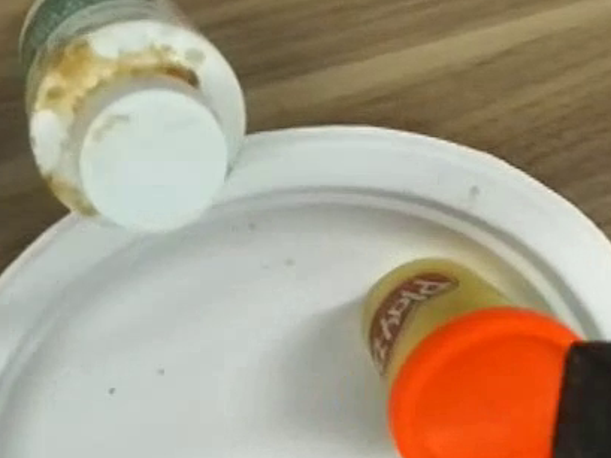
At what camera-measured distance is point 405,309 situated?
29.6 cm

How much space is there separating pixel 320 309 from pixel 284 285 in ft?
0.04

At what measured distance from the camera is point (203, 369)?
31.3 cm

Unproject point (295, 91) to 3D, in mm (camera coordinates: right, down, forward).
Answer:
(-3, -36, 293)

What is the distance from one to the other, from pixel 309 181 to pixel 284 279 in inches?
1.50

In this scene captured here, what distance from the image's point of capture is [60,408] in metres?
0.30

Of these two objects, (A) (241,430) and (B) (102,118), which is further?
(A) (241,430)

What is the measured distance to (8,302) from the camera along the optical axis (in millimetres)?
270

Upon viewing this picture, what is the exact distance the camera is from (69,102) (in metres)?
0.20

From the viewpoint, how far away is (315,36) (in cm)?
29.0

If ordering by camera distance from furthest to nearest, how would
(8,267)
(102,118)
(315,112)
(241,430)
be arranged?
1. (241,430)
2. (315,112)
3. (8,267)
4. (102,118)

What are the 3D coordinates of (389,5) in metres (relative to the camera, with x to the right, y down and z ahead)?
(0.020, -0.057, 0.292)

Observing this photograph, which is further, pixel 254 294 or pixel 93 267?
pixel 254 294

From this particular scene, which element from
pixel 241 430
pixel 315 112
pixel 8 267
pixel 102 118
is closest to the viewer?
pixel 102 118

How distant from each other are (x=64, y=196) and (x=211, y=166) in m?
0.03

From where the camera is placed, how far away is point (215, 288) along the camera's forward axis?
0.998ft

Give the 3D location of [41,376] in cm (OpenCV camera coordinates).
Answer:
(-7.0, 4.0, 28.5)

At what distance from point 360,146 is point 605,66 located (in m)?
0.07

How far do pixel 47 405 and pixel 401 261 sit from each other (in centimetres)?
10.6

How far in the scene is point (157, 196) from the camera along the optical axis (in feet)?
0.62

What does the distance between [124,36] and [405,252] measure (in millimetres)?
136

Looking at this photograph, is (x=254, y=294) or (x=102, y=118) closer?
(x=102, y=118)

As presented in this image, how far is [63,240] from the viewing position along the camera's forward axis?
0.883 feet
